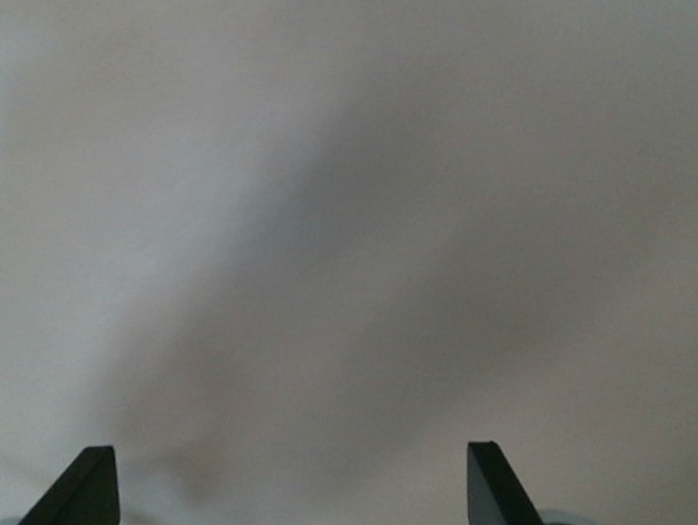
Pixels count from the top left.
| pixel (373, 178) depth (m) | 0.409 |
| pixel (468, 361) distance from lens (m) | 0.481 |
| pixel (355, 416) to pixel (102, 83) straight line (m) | 0.340 |
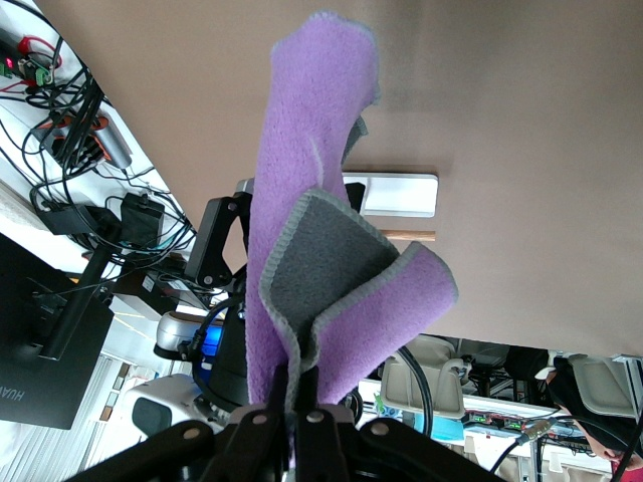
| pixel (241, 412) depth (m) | 0.122 |
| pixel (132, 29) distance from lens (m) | 0.462 |
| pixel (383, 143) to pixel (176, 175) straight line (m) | 0.383 |
